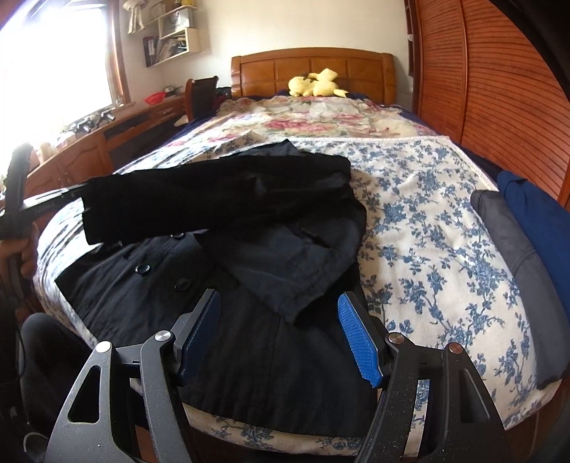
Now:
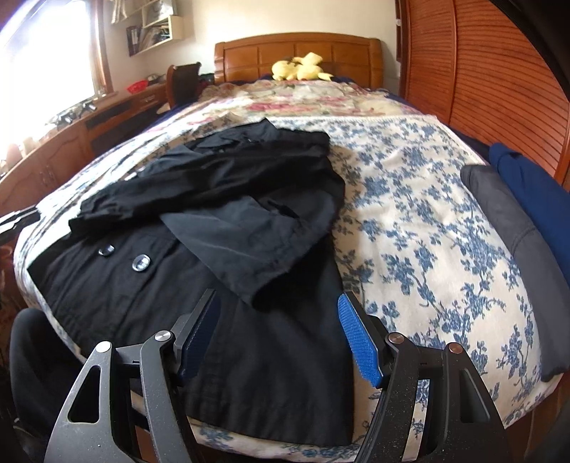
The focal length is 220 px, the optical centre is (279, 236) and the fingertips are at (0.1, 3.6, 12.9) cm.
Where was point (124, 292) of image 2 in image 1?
[167, 311]
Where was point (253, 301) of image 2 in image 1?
[295, 321]
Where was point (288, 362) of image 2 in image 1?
[324, 371]
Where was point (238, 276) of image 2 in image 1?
[280, 299]
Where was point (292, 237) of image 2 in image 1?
[325, 265]
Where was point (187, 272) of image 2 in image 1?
[230, 295]
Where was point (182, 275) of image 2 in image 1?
[225, 297]
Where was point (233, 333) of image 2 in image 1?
[278, 348]
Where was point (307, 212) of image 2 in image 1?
[334, 239]
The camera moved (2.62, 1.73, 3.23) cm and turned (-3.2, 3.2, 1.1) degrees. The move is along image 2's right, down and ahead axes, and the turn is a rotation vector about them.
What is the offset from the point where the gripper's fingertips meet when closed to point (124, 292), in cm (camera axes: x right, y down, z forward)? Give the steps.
Match in image 1: (167, 311)
Lens distortion: too large to triangulate
Estimated depth ≈ 19.6 cm
Right of the camera ≈ -17.4 cm
Down from the camera ≈ 6.3 cm
From the fingertips = (right, down, depth) − fingertips = (-17.4, 6.3, 19.6) − (0.1, 3.6, 12.9) = (-17.5, 2.7, 6.7) cm
Is that point where the fingertips would close? no
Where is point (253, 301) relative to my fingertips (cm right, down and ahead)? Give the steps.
Match in image 1: (295, 321)
Lens distortion: too large to triangulate
Estimated depth ≈ 17.8 cm
Right of the camera ≈ -2.2 cm
Down from the camera ≈ 5.5 cm
From the fingertips = (right, down, depth) − fingertips = (-2.2, 5.5, 17.8) − (0.1, 3.6, 12.9) = (-2.3, 1.9, 4.9) cm
Is that point where the fingertips would close? no
